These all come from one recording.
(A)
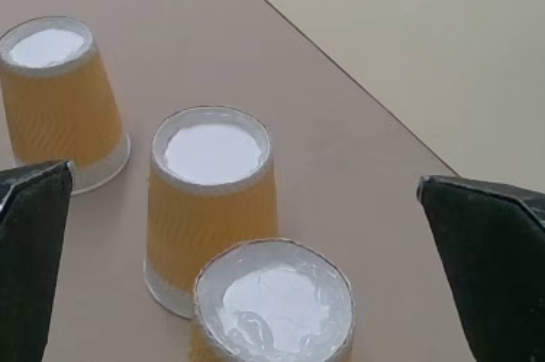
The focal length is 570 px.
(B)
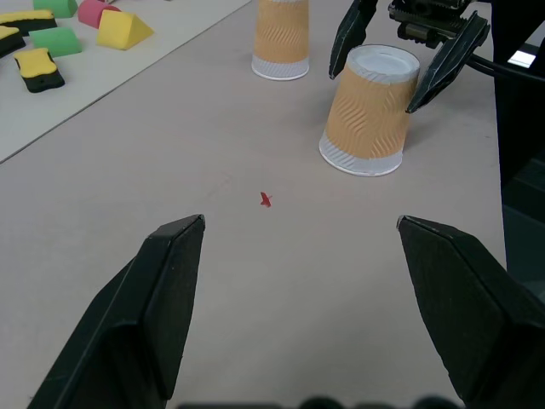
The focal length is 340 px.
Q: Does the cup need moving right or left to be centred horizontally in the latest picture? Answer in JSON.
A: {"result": "left"}
